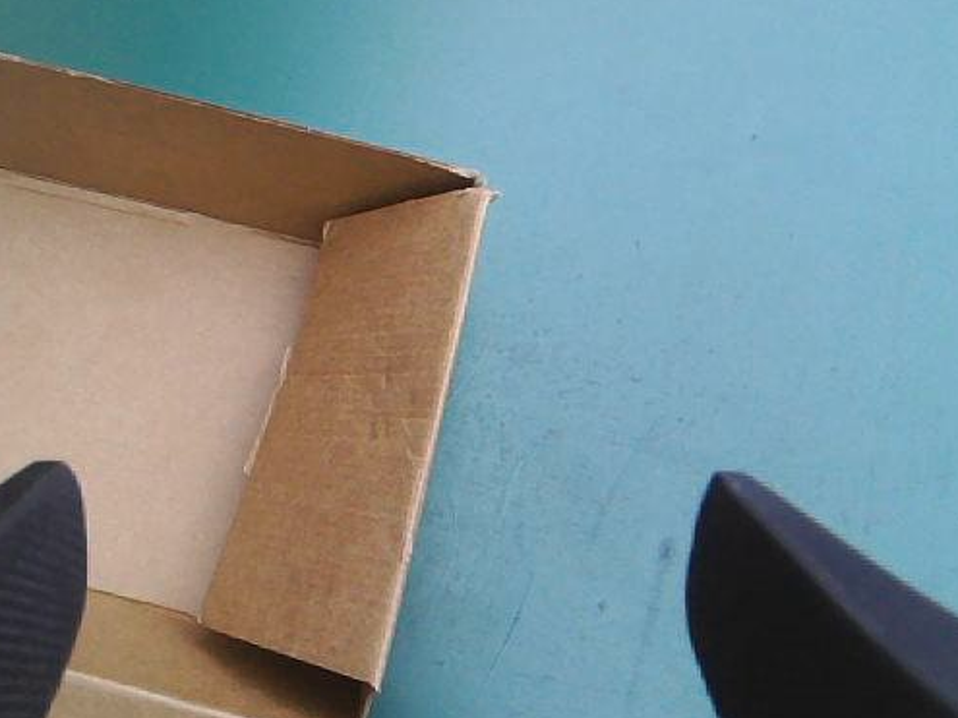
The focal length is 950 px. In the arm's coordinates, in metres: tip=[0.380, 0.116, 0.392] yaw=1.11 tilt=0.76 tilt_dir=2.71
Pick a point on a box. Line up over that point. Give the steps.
Box: pixel (194, 302)
Going straight down, the gripper lands at: (387, 620)
Error right in the picture ≈ -0.091 m
Error up in the picture ≈ 0.141 m
Picture right, in the arm's axes = (cos(yaw), sin(yaw)) = (cos(1.11), sin(1.11)) = (0.445, 0.896)
Picture up, in the arm's axes = (-sin(yaw), cos(yaw)) = (-0.896, 0.445)
Move = error right × picture right + error up × picture up = -0.091 × (0.445, 0.896) + 0.141 × (-0.896, 0.445) = (-0.167, -0.019) m
Goal = tip + move = (0.380, 0.116) + (-0.167, -0.019) = (0.213, 0.097) m
Distance to move = √((-0.167)² + (-0.019)²) = 0.168 m
Lined up to begin with (within 0.02 m)? 0.168 ≥ 0.02, so no
